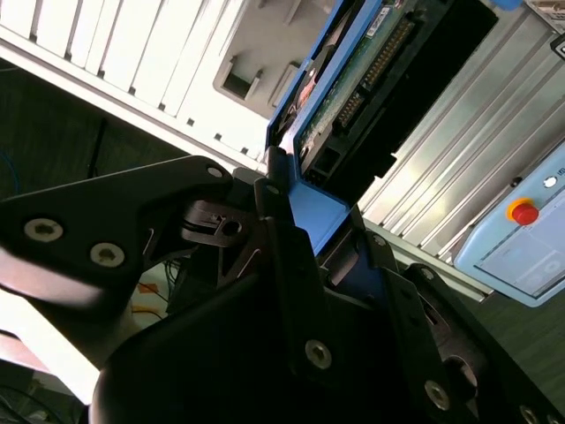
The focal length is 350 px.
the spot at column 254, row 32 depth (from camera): 15 inches.
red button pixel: column 523, row 213
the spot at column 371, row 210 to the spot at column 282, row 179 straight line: 16 inches.
